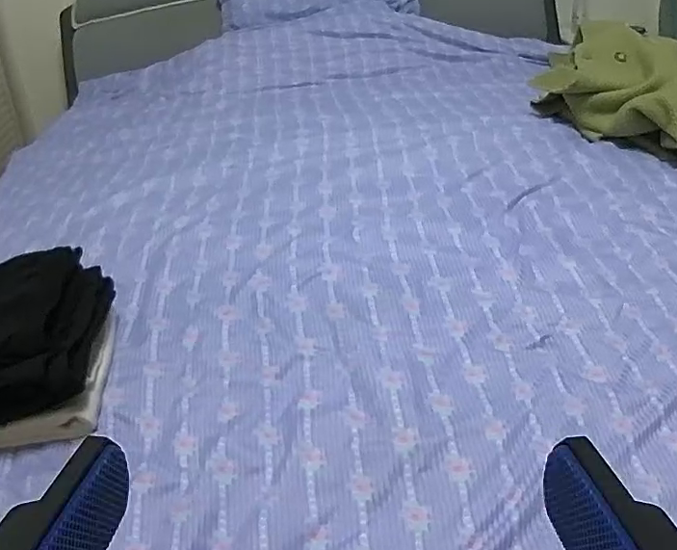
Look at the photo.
> Less than 53 inches between the lens and pixel column 31, row 368? Write 1 for yes and 0 for no.
1
> How far would I have to move to get from pixel column 31, row 368 to pixel column 196, row 473 in a straight line?
Between pixel column 31, row 368 and pixel column 196, row 473, the distance is 9.1 inches.
> Guess how far pixel column 196, row 473 is from the lens.
From where the picture was taken, pixel column 196, row 473 is about 23.6 inches away.
> Judging by depth only, is pixel column 139, row 37 nearer to the viewer than pixel column 623, row 91? Write 1 for yes and 0 for no.
0
> Estimate how far from the lens pixel column 657, row 80 is.
Pixel column 657, row 80 sits 42.4 inches from the camera.
> What distance is pixel column 211, row 214 from the camera at?
Pixel column 211, row 214 is at a depth of 40.2 inches.
> How far away from the viewer does pixel column 627, row 186 sit?
From the viewpoint of this photo, pixel column 627, row 186 is 38.8 inches away.
